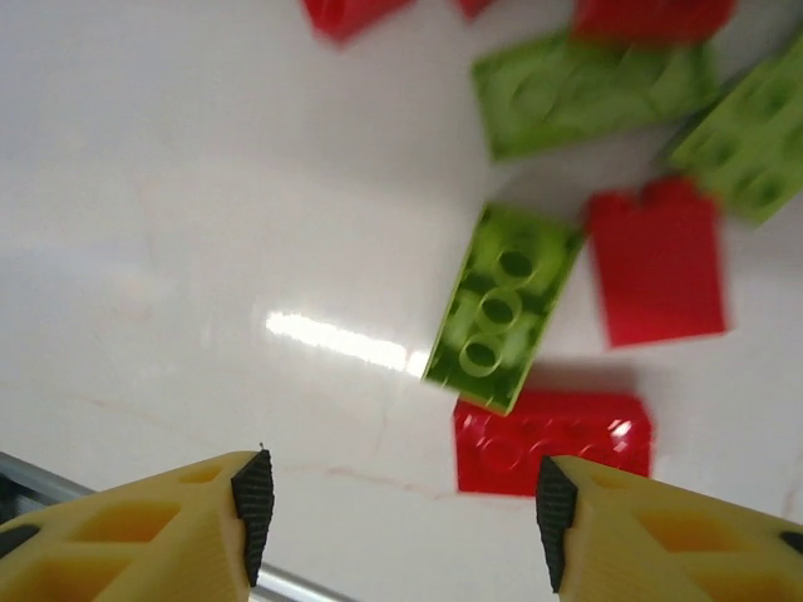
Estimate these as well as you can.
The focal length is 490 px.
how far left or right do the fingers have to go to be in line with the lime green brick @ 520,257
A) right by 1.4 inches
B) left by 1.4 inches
A
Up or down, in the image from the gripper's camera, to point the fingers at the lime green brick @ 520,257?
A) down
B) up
B
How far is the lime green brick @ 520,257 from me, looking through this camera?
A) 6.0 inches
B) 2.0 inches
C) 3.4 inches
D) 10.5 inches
A
